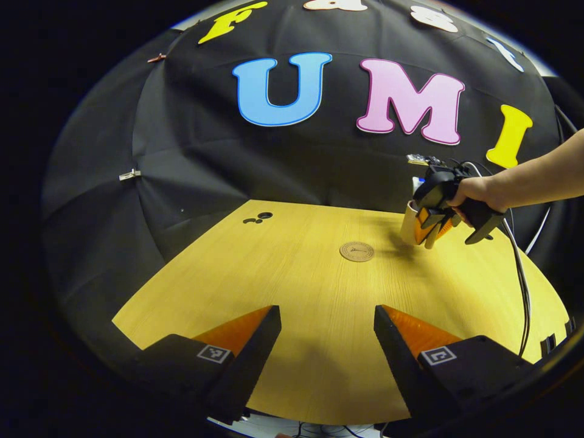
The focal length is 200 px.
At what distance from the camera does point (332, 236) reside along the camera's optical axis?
0.550m

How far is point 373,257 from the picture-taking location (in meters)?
0.444

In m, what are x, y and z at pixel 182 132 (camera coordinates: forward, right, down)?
(0.610, -0.451, -0.379)

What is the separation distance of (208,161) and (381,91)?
66.6cm

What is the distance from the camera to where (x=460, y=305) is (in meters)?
0.243

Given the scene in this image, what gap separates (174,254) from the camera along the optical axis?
710 mm

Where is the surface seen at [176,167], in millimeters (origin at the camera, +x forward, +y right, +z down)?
(652, -468, -226)

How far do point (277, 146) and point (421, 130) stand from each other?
0.495 meters

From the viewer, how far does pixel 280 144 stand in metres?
0.629

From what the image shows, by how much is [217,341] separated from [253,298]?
263 mm

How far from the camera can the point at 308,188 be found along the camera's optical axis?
28.34 inches

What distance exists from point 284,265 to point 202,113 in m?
0.673

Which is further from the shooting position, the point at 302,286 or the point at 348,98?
the point at 348,98

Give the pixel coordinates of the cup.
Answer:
(410, 223)

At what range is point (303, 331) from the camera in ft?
0.877

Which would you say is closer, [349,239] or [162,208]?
[349,239]

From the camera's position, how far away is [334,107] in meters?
0.504

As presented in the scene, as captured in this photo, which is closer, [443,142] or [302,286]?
[302,286]
